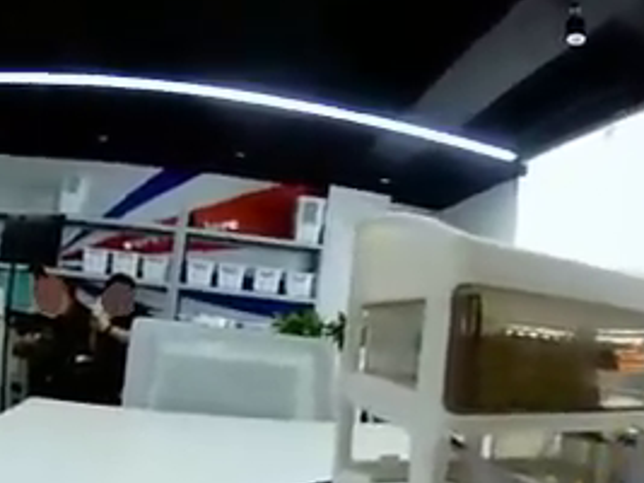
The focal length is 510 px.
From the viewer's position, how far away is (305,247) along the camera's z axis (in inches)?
212.06

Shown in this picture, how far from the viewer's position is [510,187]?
4494 mm

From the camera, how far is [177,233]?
5077mm

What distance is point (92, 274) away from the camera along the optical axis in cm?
483.8

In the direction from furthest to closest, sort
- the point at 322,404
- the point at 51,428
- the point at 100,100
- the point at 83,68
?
the point at 100,100, the point at 83,68, the point at 322,404, the point at 51,428

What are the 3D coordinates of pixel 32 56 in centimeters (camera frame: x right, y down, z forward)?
(-249.6, -164.0, 363.1)

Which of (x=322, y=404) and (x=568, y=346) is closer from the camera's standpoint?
(x=568, y=346)

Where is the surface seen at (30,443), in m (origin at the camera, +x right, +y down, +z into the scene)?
(-0.386, 0.233, 0.538)

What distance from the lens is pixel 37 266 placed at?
10.882 feet

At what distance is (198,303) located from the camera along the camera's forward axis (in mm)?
4998

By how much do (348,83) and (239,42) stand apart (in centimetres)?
93.7

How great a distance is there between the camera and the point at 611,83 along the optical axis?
2953mm

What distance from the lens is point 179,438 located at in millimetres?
702

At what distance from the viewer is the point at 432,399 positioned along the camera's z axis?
22.1cm

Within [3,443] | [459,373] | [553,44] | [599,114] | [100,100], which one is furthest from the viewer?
[100,100]

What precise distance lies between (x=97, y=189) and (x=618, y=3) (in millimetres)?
4916

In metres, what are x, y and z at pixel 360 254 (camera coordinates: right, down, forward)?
(0.027, 0.009, 0.352)

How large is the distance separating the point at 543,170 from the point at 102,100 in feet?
13.373

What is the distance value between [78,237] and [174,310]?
1.326 meters

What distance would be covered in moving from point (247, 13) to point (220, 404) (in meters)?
2.905

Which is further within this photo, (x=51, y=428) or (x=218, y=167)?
(x=218, y=167)

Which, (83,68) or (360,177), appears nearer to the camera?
(83,68)

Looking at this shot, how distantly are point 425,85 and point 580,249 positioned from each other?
1.685 meters
